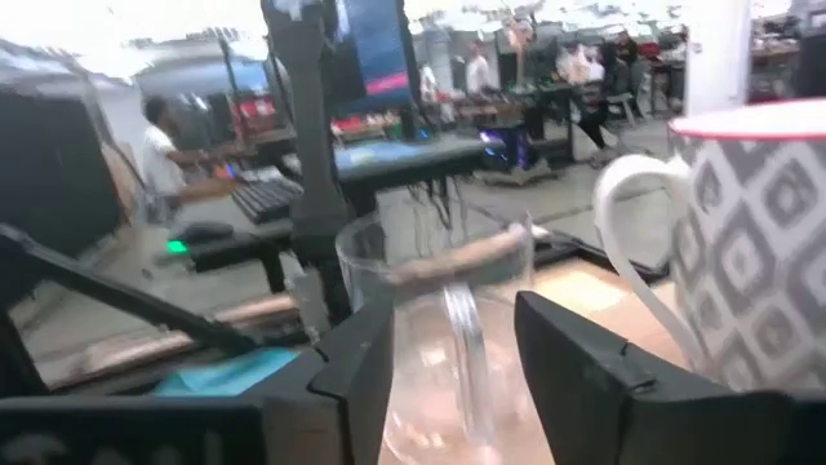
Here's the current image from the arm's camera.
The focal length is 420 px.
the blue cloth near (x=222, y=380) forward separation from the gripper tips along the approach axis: 27.5 centimetres.
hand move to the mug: 8.7 centimetres to the right / 2.9 centimetres up / 2.8 centimetres forward.
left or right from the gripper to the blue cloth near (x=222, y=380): Left.
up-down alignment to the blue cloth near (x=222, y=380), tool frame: 25.3 centimetres down.
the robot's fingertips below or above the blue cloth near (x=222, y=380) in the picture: Above.
